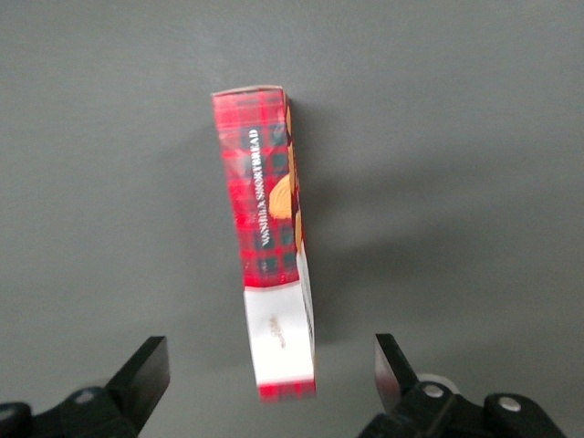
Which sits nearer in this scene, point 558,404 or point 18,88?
point 18,88

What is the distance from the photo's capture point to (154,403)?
134mm

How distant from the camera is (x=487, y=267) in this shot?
33.2cm

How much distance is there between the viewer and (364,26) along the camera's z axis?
281 mm

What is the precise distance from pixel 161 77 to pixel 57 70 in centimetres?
8.5

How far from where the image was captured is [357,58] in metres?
0.288

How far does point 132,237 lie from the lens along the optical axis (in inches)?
12.89

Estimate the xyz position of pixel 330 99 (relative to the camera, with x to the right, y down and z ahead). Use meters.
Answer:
(0.030, -0.104, 0.296)

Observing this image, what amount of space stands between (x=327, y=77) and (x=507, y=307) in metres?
0.276

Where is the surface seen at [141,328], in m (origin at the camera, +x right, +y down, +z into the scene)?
(-0.152, 0.104, 0.351)

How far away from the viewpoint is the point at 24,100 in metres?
0.297

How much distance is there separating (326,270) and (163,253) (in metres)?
0.153

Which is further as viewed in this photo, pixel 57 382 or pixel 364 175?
pixel 57 382

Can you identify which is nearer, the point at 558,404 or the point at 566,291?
the point at 566,291

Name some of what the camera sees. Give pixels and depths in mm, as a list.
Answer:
- box (267,210): 219 mm

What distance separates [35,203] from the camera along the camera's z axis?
0.320 metres

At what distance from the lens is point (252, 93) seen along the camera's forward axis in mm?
203

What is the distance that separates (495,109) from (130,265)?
1.162 ft
